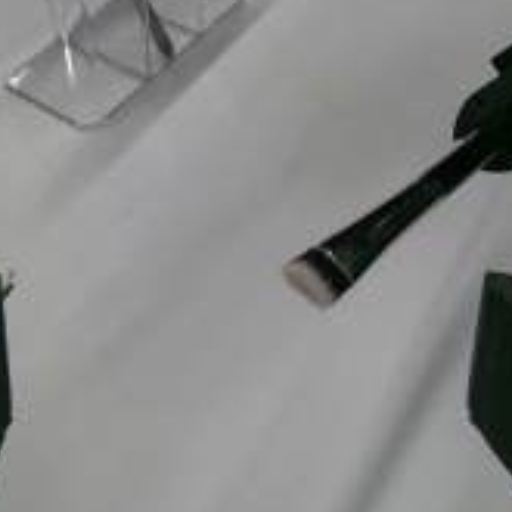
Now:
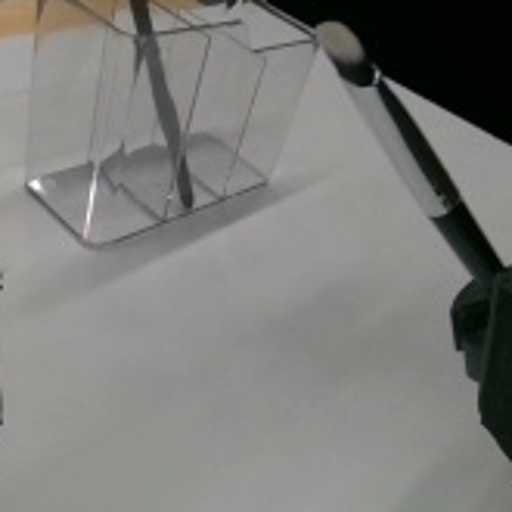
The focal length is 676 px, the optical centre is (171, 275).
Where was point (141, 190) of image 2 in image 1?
[117, 52]
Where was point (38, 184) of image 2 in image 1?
[16, 79]
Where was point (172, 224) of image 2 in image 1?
[158, 80]
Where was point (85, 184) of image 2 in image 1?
[61, 64]
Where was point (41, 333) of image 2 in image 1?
[68, 231]
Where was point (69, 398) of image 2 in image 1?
[113, 285]
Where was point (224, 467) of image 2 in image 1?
[271, 306]
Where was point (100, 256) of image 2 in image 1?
[98, 136]
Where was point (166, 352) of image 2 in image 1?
[188, 213]
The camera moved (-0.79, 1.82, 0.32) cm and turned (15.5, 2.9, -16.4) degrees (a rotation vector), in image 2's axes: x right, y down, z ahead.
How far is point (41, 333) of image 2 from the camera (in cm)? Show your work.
Same point in image 1: (68, 231)
Lens distortion: small
Corrected for the turn = (68, 231) rotated by (-15.5, -2.9, 16.4) degrees = (22, 380)
Parallax in y = 380 - 333 = 47 px
Pixels from centre = 380 - 275 = 105 px
Depth = (focal length * move down - pixels from centre * move ahead) / parallax = (676 * 1.82 - 105 * 0.32) / 47 = (1230.32 - 33.6) / 47 = 1196.72 / 47 = 25.5 cm
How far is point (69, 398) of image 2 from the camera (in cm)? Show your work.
Same point in image 1: (113, 285)
Lens distortion: small
Corrected for the turn = (113, 285) rotated by (-15.5, -2.9, 16.4) degrees = (48, 448)
Parallax in y = 448 - 398 = 50 px
Pixels from centre = 448 - 275 = 173 px
Depth = (focal length * move down - pixels from centre * move ahead) / parallax = (676 * 1.82 - 173 * 0.32) / 50 = (1230.32 - 55.36) / 50 = 1174.96 / 50 = 23.5 cm
